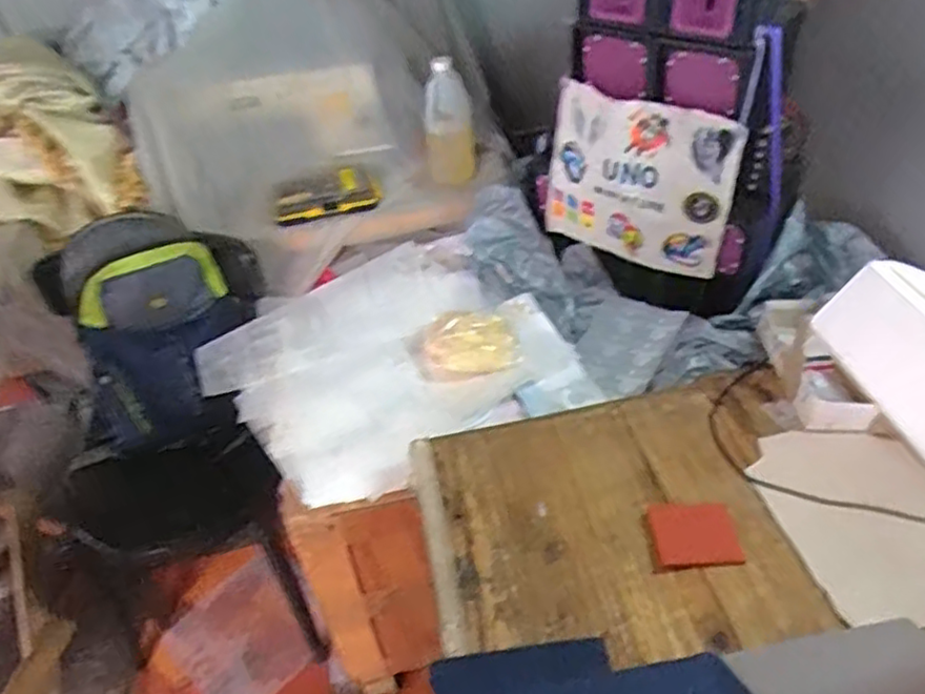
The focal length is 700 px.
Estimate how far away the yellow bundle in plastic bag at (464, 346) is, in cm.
112.0
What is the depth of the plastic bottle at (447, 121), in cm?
131.2
